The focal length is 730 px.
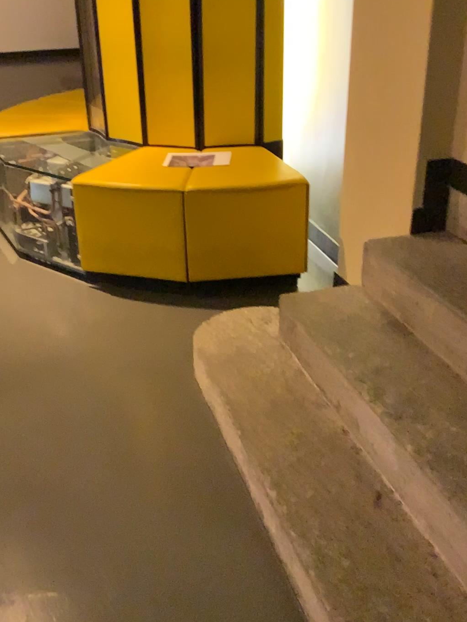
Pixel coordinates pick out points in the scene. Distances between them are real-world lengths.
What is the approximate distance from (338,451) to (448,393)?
0.33 m

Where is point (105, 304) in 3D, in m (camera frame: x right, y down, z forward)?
(-0.55, -0.03, 3.10)

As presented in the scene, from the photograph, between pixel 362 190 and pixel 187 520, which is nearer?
pixel 187 520

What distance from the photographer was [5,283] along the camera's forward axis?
3.29 m

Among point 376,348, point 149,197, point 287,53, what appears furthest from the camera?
point 287,53

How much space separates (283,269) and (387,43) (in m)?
1.05

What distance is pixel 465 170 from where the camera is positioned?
2.33 metres

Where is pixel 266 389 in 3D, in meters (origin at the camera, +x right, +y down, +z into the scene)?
(0.10, 0.24, 2.25)

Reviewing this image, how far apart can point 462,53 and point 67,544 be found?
1.81 m

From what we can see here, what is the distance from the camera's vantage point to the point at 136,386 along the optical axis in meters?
2.52

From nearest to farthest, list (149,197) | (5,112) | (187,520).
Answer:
(187,520), (149,197), (5,112)

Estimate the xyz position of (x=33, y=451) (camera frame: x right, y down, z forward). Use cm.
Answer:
(-61, 43, 221)

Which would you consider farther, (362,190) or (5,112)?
(5,112)

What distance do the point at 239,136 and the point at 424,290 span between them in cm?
160

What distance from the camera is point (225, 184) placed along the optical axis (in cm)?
295

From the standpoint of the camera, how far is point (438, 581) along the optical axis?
62.2 inches

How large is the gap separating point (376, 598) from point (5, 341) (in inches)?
70.5

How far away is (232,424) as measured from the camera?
2119 millimetres

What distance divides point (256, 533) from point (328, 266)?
5.82 feet

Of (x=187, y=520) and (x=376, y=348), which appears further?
(x=376, y=348)

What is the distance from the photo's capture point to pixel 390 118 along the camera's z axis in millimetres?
2547

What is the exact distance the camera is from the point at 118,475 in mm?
2112

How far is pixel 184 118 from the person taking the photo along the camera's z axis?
3418mm
